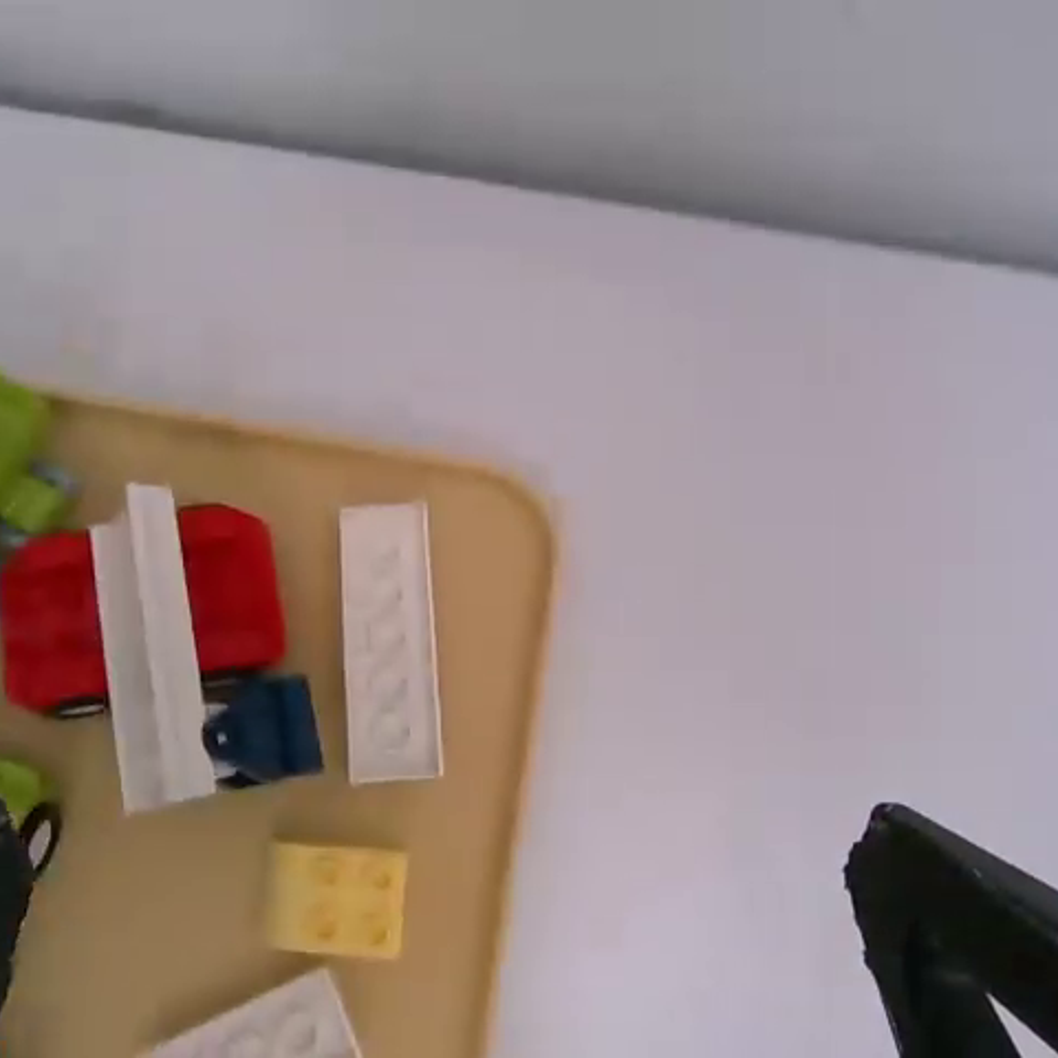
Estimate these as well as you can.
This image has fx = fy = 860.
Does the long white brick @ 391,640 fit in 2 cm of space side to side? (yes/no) no
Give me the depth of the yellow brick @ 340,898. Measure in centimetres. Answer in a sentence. The yellow brick @ 340,898 has a depth from the camera of 27.2 cm.
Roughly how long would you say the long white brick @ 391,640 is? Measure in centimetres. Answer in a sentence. Physically, the long white brick @ 391,640 is about 9.6 cm in length.
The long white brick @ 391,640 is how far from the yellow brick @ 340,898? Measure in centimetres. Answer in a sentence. Measured in 3D, the distance from the yellow brick @ 340,898 to the long white brick @ 391,640 is 8.5 cm.
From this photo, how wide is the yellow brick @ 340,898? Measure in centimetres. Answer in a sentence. From the image, the width of the yellow brick @ 340,898 is estimated at 4.3 cm.
